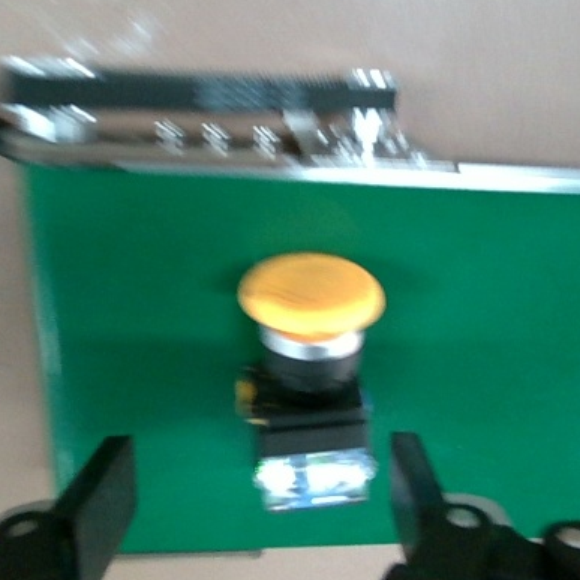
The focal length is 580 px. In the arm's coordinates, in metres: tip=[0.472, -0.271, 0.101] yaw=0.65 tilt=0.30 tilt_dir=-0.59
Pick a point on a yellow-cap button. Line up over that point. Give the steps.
Yellow-cap button: pixel (310, 295)
Where the gripper would land: (261, 425)
Gap right in the picture ≈ 0.017 m
Gap up in the picture ≈ 0.039 m
Picture right, in the arm's axes = (cos(yaw), sin(yaw)) = (cos(0.65), sin(0.65)) = (0.796, 0.605)
Picture up, in the arm's axes = (-sin(yaw), cos(yaw)) = (-0.605, 0.796)
Move = gap right * picture right + gap up * picture up = 0.017 * (0.796, 0.605) + 0.039 * (-0.605, 0.796) = (-0.010, 0.041) m
New position = tip + move = (0.472, -0.271) + (-0.010, 0.041) = (0.462, -0.230) m
Length of the move = sqrt((-0.010)^2 + 0.041^2) = 0.042 m
Already lined up (within 0.02 m)? 0.042 >= 0.02, so no
